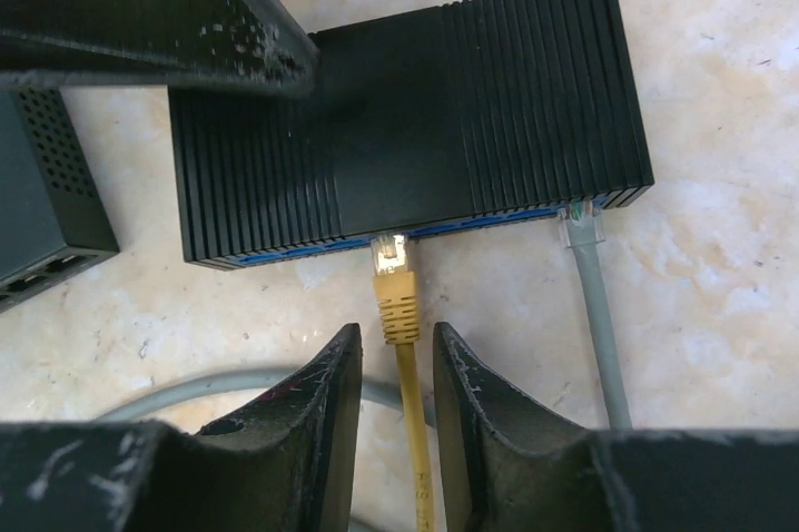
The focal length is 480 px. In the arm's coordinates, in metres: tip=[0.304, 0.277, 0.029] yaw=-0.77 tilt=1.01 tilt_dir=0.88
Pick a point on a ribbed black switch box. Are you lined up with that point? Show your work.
Ribbed black switch box: at (464, 126)
Where the gripper would land if lowered vertically: (398, 334)
Error right in the picture ≈ 0.021 m
Error up in the picture ≈ 0.060 m
Picture right, in the arm's axes = (cos(yaw), sin(yaw)) = (cos(-0.77), sin(-0.77)) = (0.718, -0.696)
Picture up, in the arm's axes = (-sin(yaw), cos(yaw)) = (0.696, 0.718)
Move = error right × picture right + error up × picture up = 0.021 × (0.718, -0.696) + 0.060 × (0.696, 0.718) = (0.057, 0.028) m
New position = tip + move = (0.304, 0.277) + (0.057, 0.028) = (0.361, 0.305) m
Length of the move = √(0.057² + 0.028²) = 0.064 m
Lined up (within 0.02 m)? 0.064 ≥ 0.02, so no
